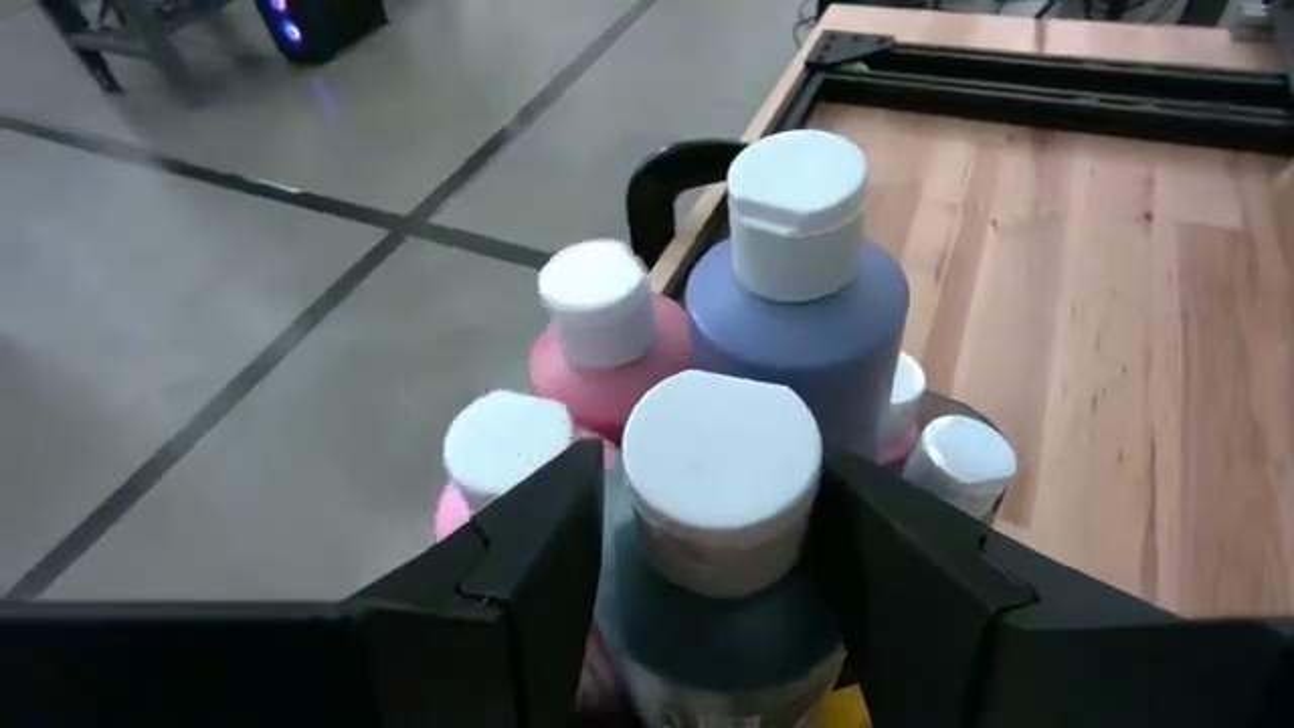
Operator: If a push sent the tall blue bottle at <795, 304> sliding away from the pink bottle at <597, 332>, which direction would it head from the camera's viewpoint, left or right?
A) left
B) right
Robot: B) right
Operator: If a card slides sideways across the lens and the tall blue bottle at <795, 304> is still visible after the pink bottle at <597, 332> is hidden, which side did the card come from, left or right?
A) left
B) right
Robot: A) left
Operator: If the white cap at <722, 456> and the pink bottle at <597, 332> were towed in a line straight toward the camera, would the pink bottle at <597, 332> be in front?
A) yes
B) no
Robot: B) no
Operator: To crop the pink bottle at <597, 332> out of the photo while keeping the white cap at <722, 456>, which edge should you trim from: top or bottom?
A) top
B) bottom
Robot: A) top
